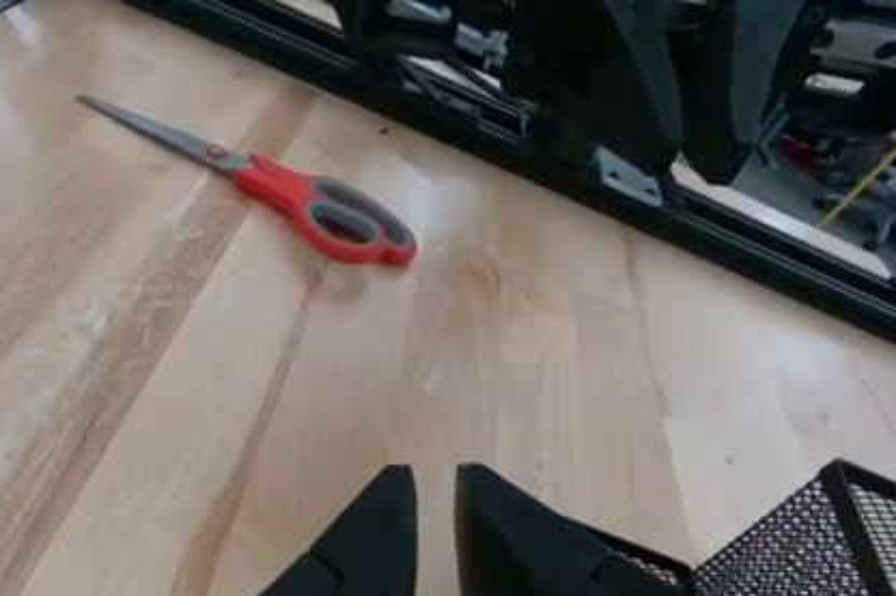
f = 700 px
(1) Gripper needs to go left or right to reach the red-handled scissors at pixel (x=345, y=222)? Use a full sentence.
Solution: Compared with the jaws, the red-handled scissors at pixel (x=345, y=222) is off to the left.
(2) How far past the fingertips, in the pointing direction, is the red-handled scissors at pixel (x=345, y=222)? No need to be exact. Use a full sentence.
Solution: In the gripper's forward direction, the gap from the tips to the red-handled scissors at pixel (x=345, y=222) measures 266 millimetres.
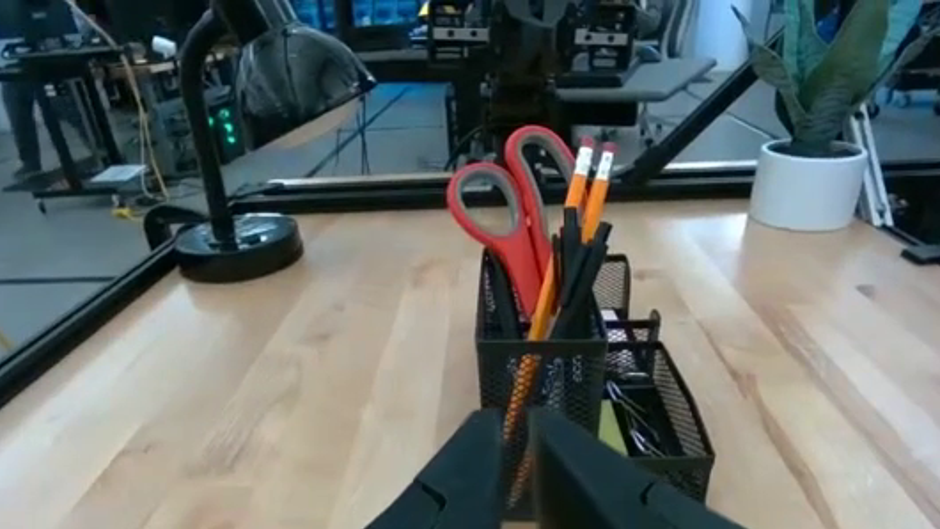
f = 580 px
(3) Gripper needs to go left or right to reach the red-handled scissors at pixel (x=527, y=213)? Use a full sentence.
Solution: Compared with the jaws, the red-handled scissors at pixel (x=527, y=213) is off to the right.
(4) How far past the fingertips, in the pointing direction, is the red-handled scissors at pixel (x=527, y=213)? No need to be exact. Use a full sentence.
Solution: In the gripper's forward direction, the gap from the tips to the red-handled scissors at pixel (x=527, y=213) measures 193 millimetres.
